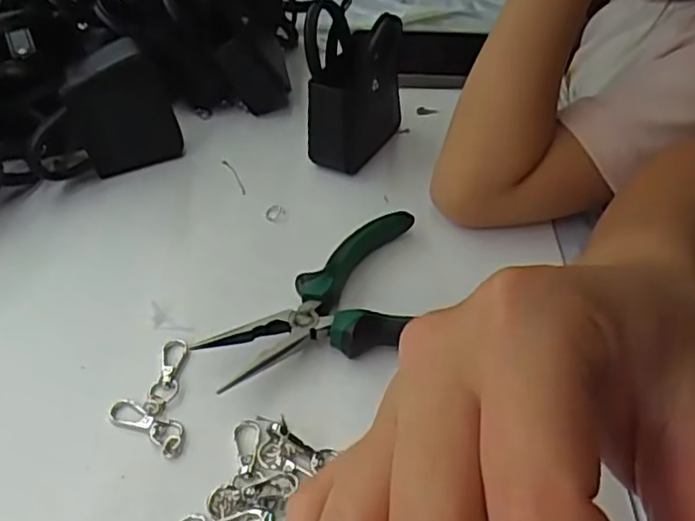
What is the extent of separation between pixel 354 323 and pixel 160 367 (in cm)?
10.1

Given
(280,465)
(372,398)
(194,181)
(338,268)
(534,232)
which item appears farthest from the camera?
(194,181)

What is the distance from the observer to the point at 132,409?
0.314 metres

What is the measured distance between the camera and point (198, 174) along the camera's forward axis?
0.457 m

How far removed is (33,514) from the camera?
0.277 meters

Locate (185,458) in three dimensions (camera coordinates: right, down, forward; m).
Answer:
(-0.074, 0.091, 0.298)

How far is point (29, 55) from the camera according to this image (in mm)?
399

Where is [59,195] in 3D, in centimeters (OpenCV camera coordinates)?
(-19.0, -4.3, 43.7)

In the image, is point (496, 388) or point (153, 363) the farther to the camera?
point (153, 363)

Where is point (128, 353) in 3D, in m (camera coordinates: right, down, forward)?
(-0.116, 0.049, 0.344)

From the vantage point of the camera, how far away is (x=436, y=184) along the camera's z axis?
1.333 feet

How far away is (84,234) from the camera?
0.427 metres

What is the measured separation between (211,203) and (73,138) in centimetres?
9.8

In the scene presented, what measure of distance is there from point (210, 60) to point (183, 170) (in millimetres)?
81

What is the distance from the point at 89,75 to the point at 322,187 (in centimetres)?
16.0

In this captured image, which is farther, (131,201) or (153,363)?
(131,201)

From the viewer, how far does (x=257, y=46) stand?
479mm

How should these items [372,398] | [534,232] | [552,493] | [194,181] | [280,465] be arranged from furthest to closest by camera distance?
[194,181] → [534,232] → [372,398] → [280,465] → [552,493]

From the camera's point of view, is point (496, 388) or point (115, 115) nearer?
point (496, 388)

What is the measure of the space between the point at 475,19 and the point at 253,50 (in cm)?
24.7

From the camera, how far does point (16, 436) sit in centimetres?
30.3

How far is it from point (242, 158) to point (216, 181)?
0.027m

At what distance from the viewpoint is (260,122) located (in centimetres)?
50.2
